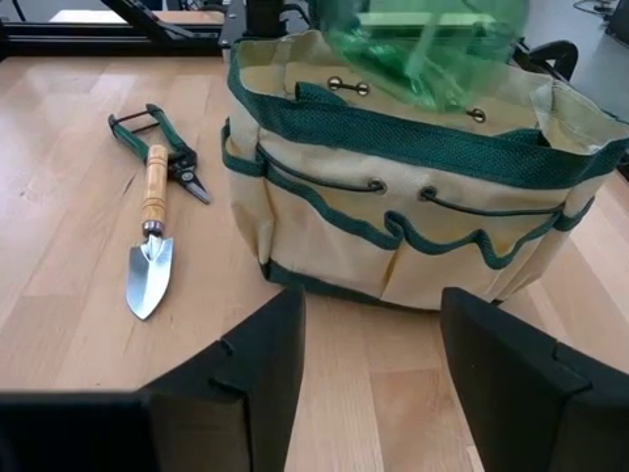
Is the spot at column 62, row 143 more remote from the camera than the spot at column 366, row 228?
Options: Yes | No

Yes

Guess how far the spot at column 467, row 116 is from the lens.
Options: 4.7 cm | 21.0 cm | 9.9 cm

21.0 cm

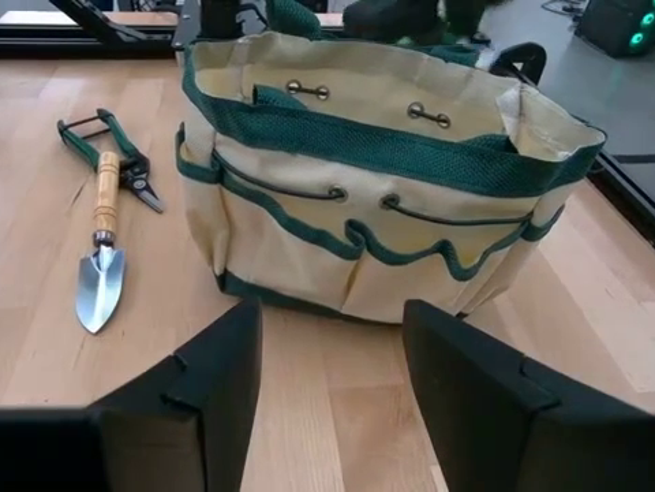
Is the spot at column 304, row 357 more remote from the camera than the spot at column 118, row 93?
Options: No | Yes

No

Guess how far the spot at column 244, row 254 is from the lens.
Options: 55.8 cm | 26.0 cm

26.0 cm

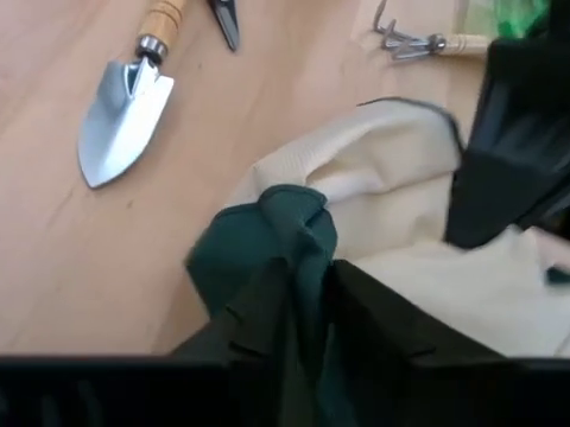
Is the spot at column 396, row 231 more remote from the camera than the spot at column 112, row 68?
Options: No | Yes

No

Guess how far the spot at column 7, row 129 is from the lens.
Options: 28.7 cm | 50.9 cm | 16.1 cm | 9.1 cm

16.1 cm

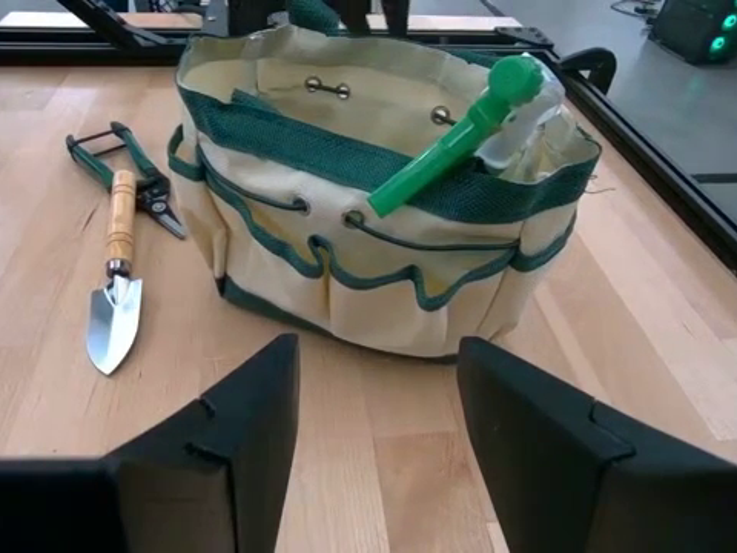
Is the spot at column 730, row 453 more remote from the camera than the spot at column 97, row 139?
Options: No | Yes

No

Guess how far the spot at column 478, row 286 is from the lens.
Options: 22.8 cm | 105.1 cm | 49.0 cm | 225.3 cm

22.8 cm

